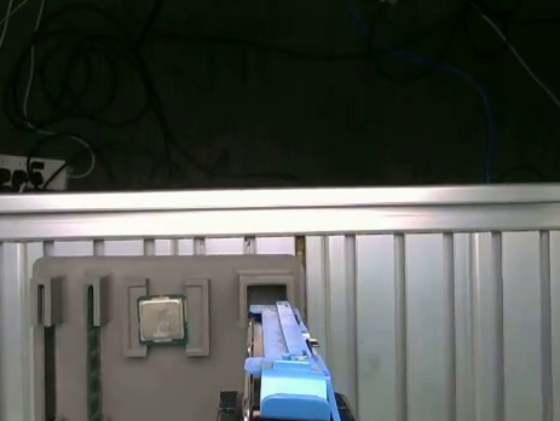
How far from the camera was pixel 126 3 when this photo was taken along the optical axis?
1.21 metres

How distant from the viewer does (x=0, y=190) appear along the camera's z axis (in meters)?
1.15

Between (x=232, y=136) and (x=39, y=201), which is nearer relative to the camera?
(x=39, y=201)

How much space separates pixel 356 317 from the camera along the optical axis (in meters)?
0.38

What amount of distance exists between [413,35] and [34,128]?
3.264 feet

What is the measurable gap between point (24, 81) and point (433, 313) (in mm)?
1192

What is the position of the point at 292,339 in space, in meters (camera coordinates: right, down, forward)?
(0.005, 0.049, 0.181)

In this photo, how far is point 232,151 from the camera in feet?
3.98

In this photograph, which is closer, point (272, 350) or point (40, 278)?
point (272, 350)

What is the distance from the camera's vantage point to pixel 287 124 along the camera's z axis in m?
1.23

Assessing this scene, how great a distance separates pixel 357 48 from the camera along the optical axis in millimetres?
1242

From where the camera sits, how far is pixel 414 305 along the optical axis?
38.6 cm

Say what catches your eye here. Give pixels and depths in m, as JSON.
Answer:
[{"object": "counter", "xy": [477, 294], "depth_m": 0.390}, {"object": "disk", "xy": [282, 347], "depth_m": 0.175}, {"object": "grey holder", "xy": [175, 415], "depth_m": 0.362}]

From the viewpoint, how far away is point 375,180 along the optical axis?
4.056ft

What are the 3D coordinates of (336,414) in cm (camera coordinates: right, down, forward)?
(1.5, 5.5, 12.8)

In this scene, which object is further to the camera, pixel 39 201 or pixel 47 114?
pixel 47 114

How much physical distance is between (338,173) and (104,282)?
0.94 metres

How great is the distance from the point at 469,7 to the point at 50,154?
1137mm
